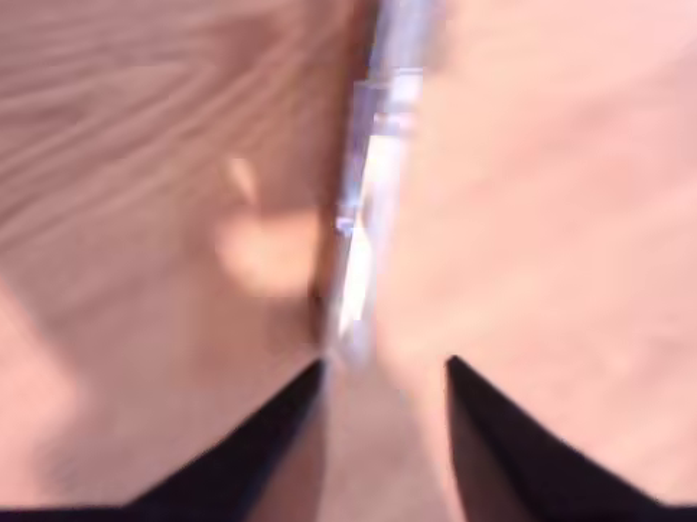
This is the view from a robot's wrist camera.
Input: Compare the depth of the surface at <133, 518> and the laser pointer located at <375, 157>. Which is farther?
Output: The laser pointer located at <375, 157>.
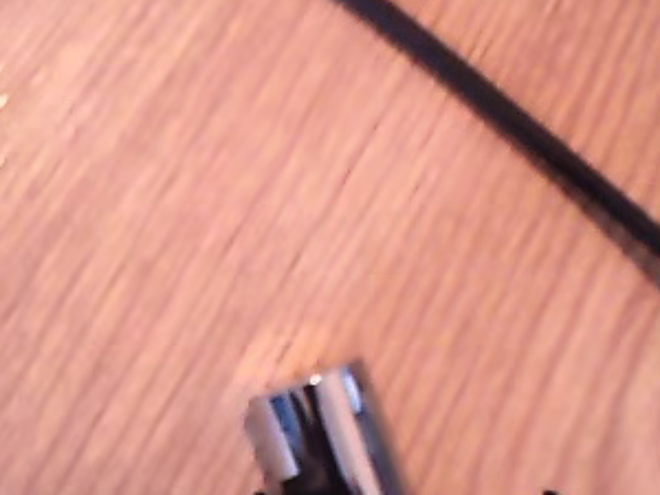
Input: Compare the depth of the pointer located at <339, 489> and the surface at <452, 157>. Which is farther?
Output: The surface at <452, 157>.
